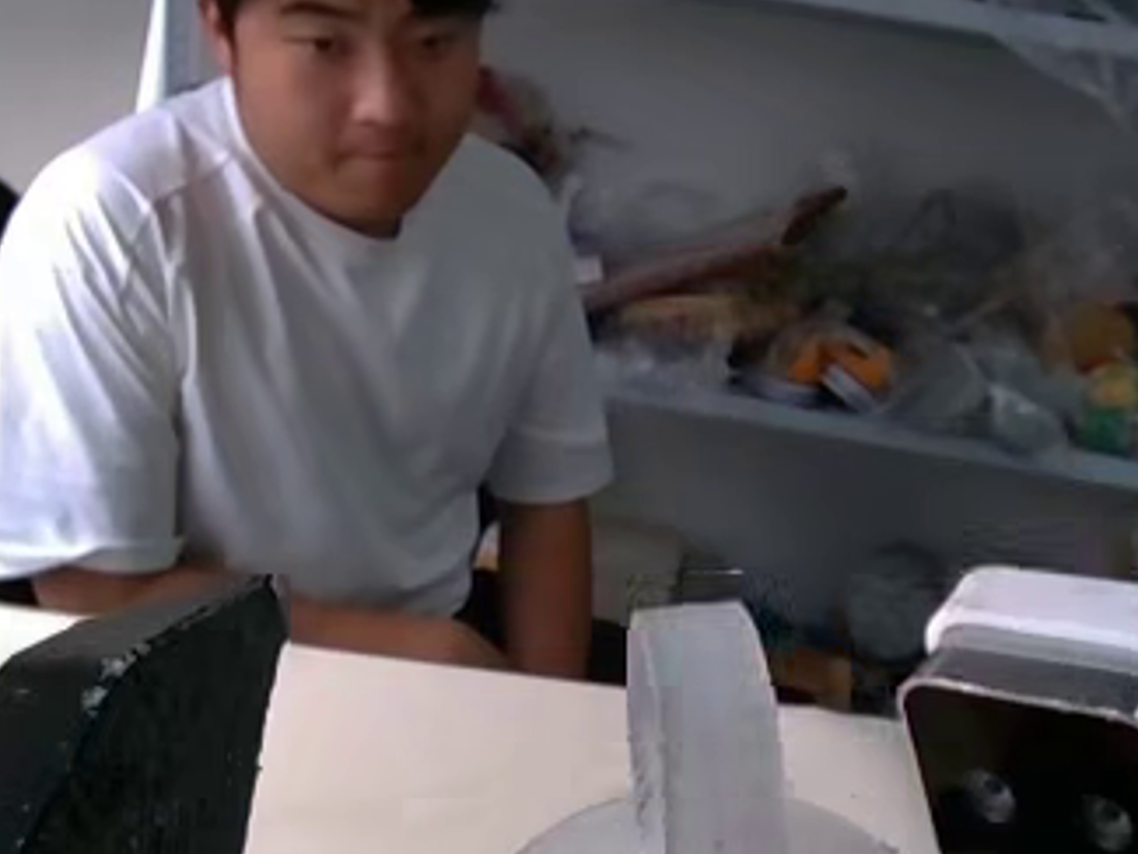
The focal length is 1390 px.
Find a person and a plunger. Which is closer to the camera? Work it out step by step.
Person: at (292, 344), depth ≈ 93.6 cm
Plunger: at (712, 785), depth ≈ 9.7 cm
Depths: 9.7 < 93.6
Closer to the camera: plunger
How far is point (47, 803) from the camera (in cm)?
6.6
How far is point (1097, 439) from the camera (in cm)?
164.6
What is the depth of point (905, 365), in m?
1.61
